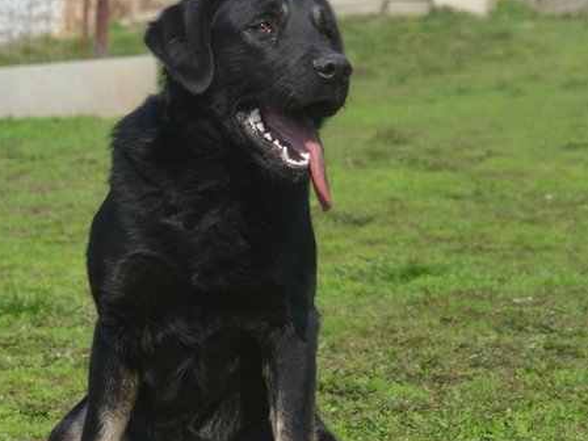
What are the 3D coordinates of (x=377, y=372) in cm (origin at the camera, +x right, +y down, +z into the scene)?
(33, 61, 678)

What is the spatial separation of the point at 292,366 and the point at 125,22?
18183mm

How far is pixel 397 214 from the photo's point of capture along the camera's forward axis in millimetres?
10616

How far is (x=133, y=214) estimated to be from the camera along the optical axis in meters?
4.73

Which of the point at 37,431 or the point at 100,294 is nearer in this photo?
the point at 100,294

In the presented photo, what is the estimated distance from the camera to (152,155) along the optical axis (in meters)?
4.81

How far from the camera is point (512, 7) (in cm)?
2243

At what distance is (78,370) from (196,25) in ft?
7.93

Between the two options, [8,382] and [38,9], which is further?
[38,9]

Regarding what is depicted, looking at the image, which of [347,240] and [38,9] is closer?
[347,240]

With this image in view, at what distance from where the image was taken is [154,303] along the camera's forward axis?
15.2ft

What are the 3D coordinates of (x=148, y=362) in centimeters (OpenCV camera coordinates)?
(-41, 40, 472)

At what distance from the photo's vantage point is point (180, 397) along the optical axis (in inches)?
186

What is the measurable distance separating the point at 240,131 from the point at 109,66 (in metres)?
11.0

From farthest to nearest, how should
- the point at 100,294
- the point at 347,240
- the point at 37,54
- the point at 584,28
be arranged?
the point at 584,28 > the point at 37,54 > the point at 347,240 > the point at 100,294

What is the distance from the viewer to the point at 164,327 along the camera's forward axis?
4663mm

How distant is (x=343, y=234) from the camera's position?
1003cm

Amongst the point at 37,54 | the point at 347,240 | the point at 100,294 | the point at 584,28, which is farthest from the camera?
the point at 584,28

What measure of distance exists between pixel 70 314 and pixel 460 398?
2247 mm

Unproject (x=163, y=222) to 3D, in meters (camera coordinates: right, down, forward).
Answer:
(-0.37, 0.01, 4.69)

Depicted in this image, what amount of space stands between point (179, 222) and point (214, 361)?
402 millimetres

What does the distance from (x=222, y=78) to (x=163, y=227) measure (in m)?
0.46

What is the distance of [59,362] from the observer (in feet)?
23.0
